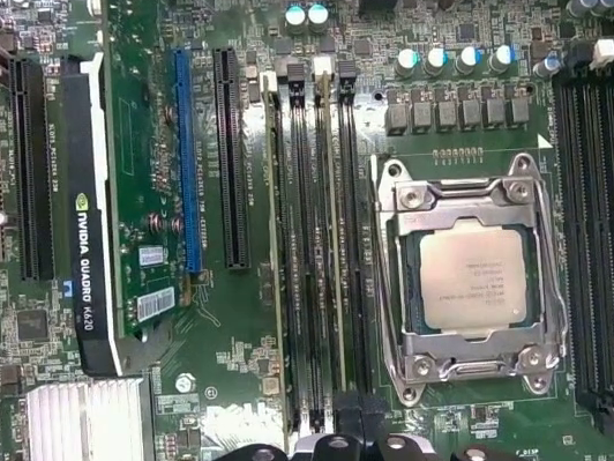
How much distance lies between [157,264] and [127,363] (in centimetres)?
3.3

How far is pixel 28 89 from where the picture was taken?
0.620 ft

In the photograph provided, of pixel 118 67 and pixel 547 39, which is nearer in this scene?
pixel 118 67

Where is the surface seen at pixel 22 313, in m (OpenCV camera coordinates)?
(-0.117, 0.034, 0.192)

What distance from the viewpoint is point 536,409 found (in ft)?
0.619

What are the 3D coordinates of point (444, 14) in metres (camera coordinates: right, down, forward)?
(0.060, -0.093, 0.196)

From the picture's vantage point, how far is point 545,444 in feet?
0.617

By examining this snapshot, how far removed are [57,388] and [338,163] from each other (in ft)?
0.475

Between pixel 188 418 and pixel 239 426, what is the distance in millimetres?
21

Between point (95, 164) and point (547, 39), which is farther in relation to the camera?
point (547, 39)

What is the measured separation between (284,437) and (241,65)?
15.6cm

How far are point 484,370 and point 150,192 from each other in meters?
0.146

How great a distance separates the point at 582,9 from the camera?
0.189 m

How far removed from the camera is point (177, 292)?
0.555 feet

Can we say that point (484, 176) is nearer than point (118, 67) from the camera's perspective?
No

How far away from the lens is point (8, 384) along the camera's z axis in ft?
0.620

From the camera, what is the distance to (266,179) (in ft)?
0.635

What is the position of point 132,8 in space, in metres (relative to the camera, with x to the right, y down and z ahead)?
(-0.053, -0.067, 0.141)

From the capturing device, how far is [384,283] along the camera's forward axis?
0.620 ft

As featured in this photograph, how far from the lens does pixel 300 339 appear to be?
0.620 ft

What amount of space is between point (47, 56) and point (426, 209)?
0.563 ft
